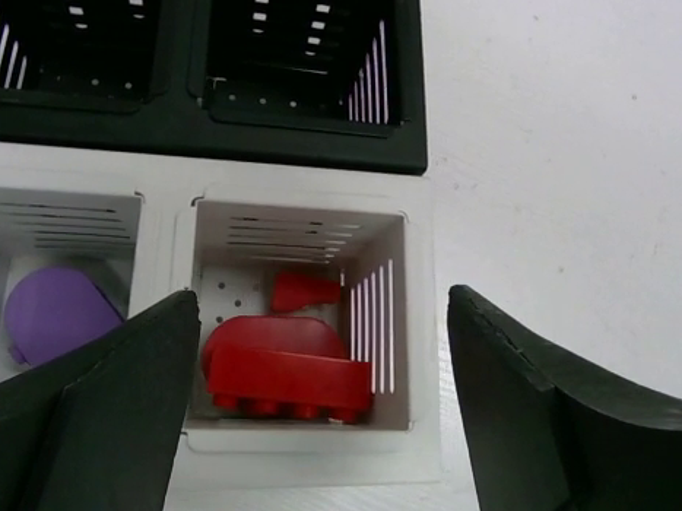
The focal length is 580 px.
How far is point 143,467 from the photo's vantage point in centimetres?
11.0

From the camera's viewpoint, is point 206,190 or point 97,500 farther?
point 206,190

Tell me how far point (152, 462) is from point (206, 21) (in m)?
0.162

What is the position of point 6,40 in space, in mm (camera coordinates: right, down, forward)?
(-151, -97, 253)

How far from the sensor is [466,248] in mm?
357

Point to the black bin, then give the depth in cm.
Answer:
(165, 135), 19.9 cm

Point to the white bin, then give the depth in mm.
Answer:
(311, 448), 184 mm

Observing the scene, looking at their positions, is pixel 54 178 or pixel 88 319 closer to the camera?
pixel 54 178

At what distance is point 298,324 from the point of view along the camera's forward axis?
0.263 meters

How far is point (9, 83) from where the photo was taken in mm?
262

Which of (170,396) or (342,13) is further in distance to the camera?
(342,13)

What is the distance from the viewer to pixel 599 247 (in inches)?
14.85

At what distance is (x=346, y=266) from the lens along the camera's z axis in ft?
0.944

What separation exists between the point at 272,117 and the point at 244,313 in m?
0.119

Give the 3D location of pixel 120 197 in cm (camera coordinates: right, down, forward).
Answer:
(-7.3, -1.9, 19.1)

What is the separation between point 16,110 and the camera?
0.190 m

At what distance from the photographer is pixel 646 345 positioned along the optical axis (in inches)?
14.43

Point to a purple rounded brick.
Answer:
(56, 310)

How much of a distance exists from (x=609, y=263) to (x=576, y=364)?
1.033ft

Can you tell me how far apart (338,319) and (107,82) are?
7.01 inches
